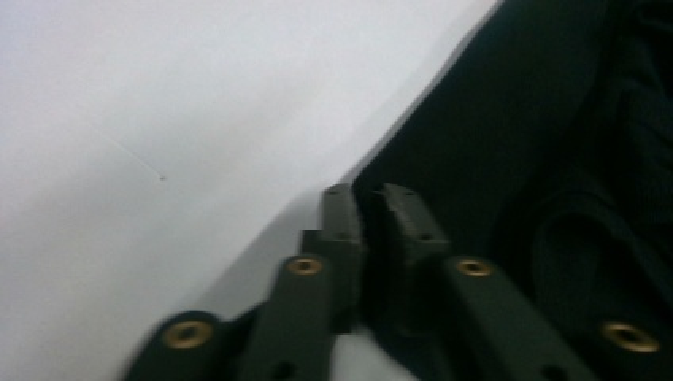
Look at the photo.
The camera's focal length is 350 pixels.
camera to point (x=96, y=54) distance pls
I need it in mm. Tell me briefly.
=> Point (x=96, y=54) lies at roughly 121 mm from the camera.
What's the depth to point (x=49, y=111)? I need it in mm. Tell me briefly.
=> Looking through the camera, point (x=49, y=111) is about 108 mm away.
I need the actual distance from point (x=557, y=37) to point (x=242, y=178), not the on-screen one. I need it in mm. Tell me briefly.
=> Point (x=242, y=178) lies at a distance from point (x=557, y=37) of about 184 mm.
